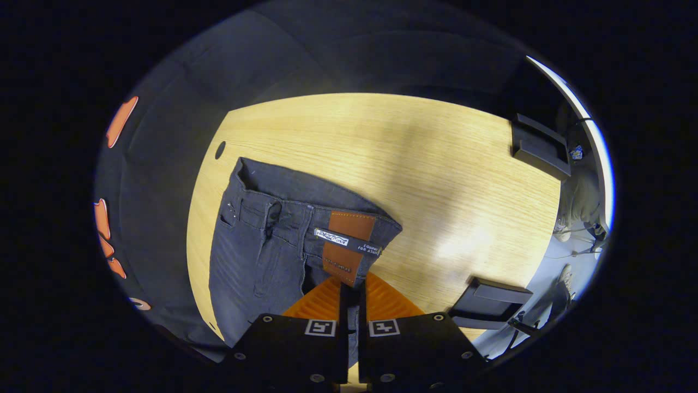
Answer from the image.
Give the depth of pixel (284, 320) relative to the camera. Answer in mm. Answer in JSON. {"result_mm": 60}
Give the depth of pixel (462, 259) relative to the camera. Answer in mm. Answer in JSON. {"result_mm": 127}
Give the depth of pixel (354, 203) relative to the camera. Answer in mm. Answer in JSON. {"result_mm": 167}
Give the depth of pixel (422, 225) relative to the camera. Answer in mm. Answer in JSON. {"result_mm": 148}
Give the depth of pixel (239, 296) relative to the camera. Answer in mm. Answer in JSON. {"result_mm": 217}
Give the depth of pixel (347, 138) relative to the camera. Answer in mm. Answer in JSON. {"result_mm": 192}
